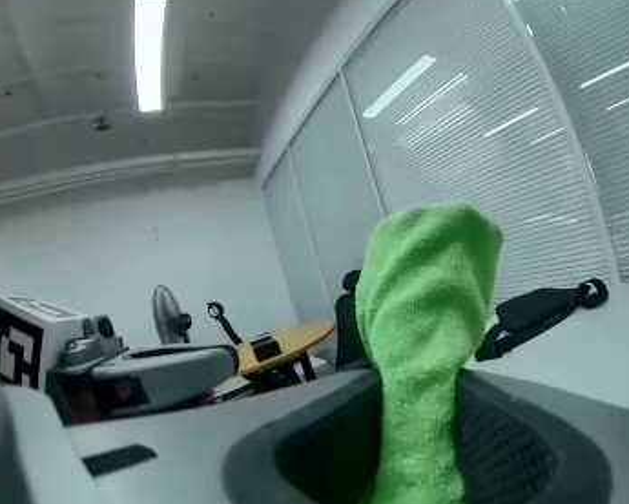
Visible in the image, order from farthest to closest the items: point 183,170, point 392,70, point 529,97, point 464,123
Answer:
point 183,170 > point 392,70 > point 464,123 > point 529,97

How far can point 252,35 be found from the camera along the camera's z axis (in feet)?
8.168

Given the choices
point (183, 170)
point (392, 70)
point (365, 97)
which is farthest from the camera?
point (183, 170)

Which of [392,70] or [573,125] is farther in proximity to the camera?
[392,70]

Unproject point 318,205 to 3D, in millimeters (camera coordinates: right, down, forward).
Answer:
(22, -385, 2327)

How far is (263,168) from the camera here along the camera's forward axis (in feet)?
11.141

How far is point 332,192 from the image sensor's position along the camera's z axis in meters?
2.057

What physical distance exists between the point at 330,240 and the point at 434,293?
216.6 centimetres

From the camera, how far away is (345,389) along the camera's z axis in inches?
3.53

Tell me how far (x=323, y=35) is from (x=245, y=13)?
1096mm

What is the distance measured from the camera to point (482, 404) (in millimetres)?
69

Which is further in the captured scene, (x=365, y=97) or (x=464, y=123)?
(x=365, y=97)

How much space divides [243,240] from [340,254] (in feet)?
5.754

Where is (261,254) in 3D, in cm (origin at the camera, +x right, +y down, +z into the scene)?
(-65.5, 3.5, 357.9)

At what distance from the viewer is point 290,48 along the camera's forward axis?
2.263 metres

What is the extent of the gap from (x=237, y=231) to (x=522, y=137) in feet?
10.721

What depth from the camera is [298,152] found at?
2.475 meters

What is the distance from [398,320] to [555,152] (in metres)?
1.003

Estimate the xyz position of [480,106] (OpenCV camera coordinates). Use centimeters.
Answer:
(62.3, -59.4, 86.7)

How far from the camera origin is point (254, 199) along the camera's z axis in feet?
12.009

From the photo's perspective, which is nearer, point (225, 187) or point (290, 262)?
point (290, 262)

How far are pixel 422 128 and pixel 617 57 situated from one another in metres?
0.881

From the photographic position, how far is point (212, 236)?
3450 mm
